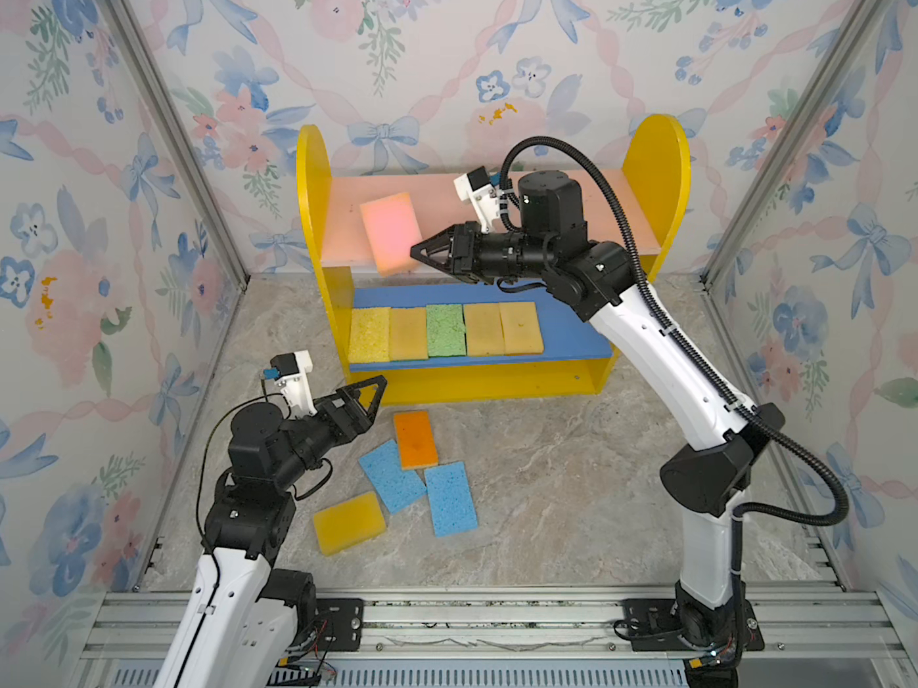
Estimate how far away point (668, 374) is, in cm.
50.6
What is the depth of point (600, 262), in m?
0.531
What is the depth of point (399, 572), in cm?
81.0
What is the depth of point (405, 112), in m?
0.950
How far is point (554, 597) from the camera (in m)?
0.793
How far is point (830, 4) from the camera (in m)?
0.804
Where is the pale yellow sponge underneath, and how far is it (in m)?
(485, 333), 0.917 m
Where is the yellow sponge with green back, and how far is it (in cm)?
(408, 325), 93.1 cm
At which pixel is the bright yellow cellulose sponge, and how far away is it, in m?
(369, 329), 0.924 m
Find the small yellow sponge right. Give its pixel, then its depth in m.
(522, 329), 0.922 m
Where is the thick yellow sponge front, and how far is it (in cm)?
(342, 525), 84.2 cm
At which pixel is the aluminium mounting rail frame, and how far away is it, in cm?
(412, 642), 74.3 cm
